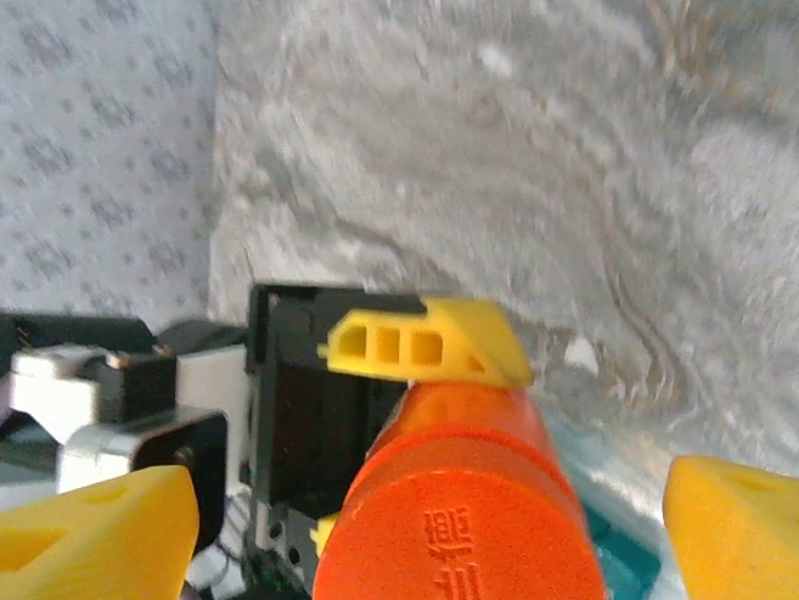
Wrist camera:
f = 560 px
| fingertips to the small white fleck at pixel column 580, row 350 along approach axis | 7.3 in |
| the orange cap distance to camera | 3.7 in |
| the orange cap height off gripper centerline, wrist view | down: 0.2 in |
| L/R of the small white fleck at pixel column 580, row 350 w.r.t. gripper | right |
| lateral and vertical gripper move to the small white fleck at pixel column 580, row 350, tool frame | right: 3.3 in, down: 3.6 in |
